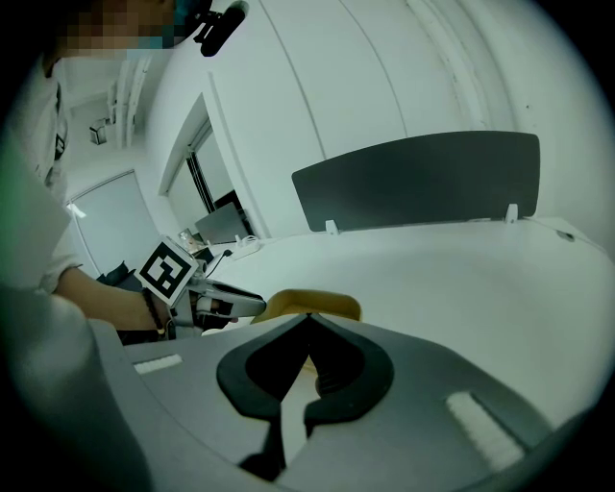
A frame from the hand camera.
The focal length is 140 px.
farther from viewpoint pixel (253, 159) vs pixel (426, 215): Pixel (253, 159)
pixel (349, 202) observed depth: 44.4 centimeters
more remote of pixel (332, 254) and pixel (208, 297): Pixel (332, 254)
